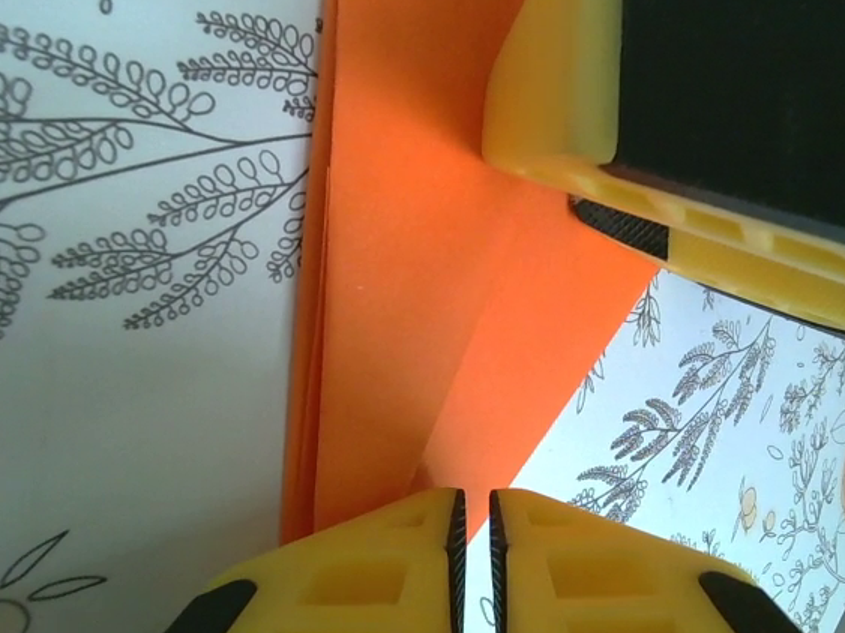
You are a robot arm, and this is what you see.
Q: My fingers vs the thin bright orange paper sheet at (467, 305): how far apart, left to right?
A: Left by 0.2 cm.
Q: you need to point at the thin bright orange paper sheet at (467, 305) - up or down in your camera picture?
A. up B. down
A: A
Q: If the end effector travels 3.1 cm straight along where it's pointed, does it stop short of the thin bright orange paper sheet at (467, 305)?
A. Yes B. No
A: B
